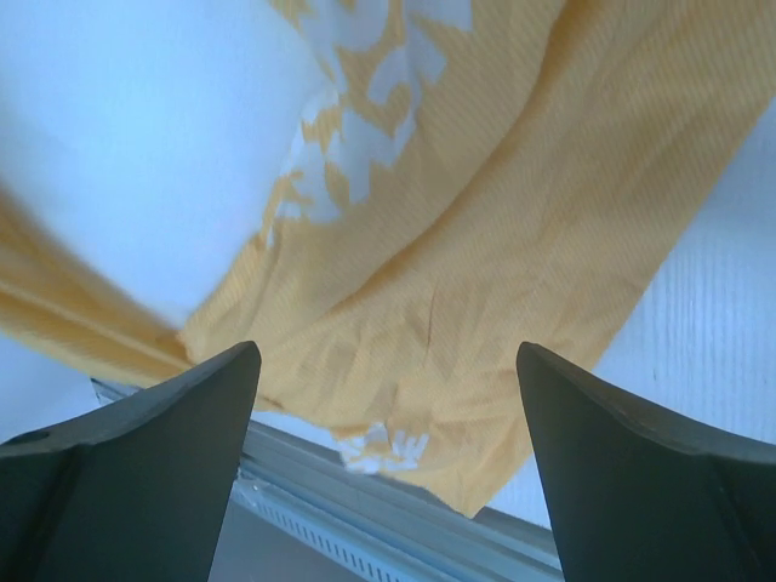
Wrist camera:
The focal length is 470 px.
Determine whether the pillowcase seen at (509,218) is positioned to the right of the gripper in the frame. Yes.
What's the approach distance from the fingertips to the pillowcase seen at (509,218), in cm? 8.2 cm.
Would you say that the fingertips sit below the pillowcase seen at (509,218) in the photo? Yes.
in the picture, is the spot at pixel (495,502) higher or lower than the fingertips Lower.
